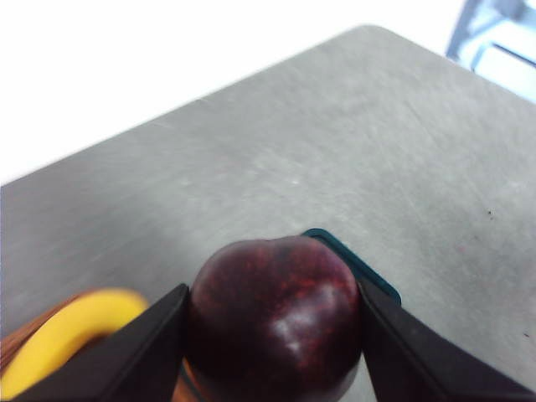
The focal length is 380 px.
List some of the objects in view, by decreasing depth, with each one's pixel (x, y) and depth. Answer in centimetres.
- dark green plastic object: [358, 266]; 51.2 cm
- yellow banana: [90, 316]; 35.2 cm

